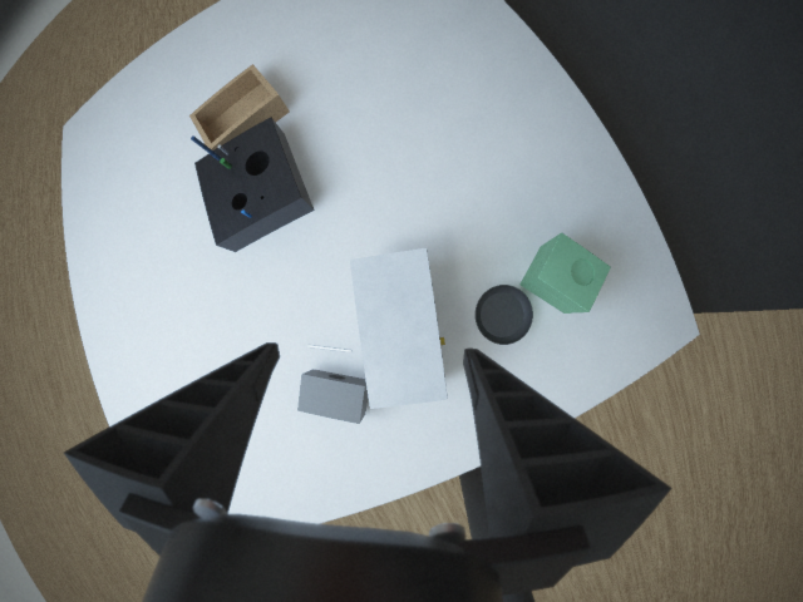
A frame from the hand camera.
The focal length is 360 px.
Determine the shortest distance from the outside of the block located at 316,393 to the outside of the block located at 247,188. 19.6 cm
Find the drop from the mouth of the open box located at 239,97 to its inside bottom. 4.1 cm
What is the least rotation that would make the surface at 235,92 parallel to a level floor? 89°
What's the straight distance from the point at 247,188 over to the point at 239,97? 20.3 cm
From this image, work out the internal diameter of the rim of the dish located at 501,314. 7.3 cm
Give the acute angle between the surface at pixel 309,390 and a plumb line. 90°
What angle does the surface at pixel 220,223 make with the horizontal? 0°
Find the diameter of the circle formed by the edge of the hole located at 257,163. 3.6 cm
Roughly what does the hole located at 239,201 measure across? 2.4 cm
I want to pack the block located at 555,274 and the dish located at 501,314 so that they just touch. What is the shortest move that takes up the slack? 0.8 cm
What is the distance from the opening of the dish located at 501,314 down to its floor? 1.3 cm
